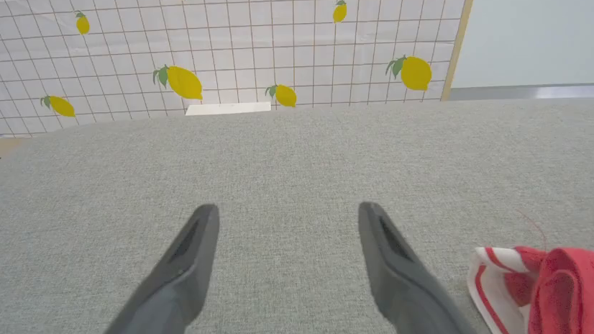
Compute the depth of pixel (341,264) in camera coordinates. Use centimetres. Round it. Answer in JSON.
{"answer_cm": 23}
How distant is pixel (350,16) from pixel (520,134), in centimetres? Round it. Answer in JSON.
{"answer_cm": 59}
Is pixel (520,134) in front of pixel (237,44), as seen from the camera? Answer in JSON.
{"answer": true}
